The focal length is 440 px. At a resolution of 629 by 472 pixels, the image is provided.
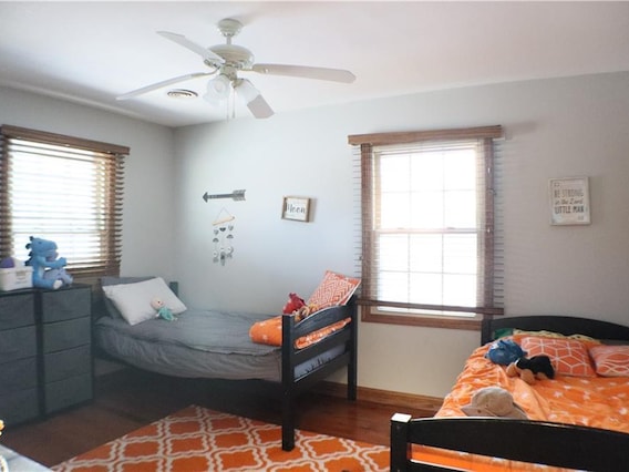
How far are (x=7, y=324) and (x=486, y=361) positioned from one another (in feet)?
9.99

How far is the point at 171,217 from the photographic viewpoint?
4.60 metres

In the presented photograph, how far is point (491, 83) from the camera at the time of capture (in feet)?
10.4

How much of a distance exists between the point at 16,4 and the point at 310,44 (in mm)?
1414

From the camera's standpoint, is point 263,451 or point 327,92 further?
point 327,92

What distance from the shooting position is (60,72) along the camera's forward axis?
2.95 meters

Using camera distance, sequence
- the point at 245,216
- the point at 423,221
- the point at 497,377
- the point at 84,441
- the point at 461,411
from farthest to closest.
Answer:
the point at 245,216 → the point at 423,221 → the point at 84,441 → the point at 497,377 → the point at 461,411

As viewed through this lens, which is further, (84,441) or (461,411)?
(84,441)

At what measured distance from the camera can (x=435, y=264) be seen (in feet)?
10.9

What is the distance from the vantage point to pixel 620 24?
7.27ft

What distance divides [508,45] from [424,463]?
2207 millimetres

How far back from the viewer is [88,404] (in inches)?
133

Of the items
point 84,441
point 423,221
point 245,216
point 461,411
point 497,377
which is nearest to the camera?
point 461,411

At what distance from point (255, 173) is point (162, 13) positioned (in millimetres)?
2068

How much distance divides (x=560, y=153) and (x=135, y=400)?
3647 mm

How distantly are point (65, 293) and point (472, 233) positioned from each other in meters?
2.98

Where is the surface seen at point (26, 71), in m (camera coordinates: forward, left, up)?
(2.94, 1.90, 1.08)

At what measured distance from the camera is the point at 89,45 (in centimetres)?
250

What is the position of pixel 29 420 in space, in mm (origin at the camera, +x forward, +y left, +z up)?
(3031, 1934, -1250)

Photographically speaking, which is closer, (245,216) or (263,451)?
(263,451)

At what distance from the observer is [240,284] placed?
420 centimetres

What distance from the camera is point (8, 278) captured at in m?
3.01

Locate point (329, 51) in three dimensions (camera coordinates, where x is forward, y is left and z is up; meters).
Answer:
(2.57, -0.09, 1.07)
